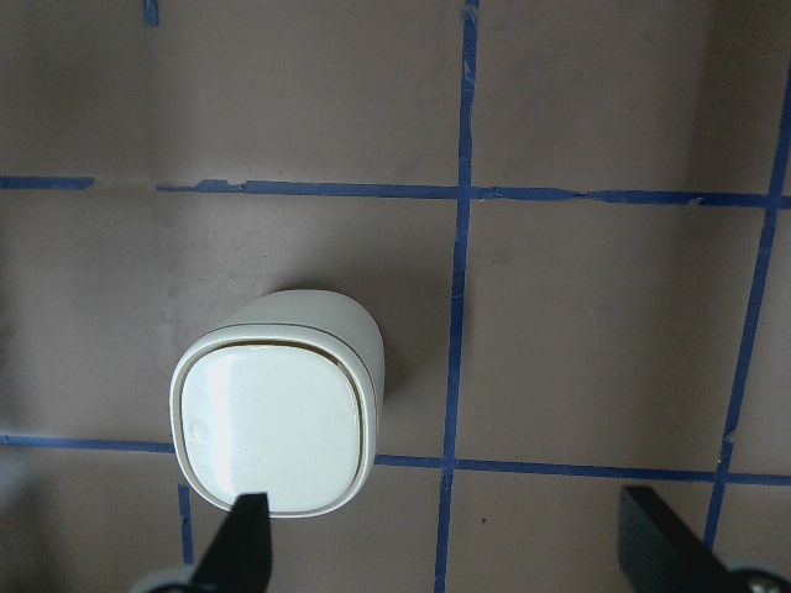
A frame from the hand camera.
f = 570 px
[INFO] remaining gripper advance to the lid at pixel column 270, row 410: 0.194 meters
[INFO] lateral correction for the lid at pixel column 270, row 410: Left
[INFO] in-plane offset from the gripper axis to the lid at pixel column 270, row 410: 0.093 meters left; 0.031 meters down
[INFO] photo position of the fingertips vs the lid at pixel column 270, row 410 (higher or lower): Lower
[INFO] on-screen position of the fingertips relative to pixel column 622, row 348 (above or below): Below
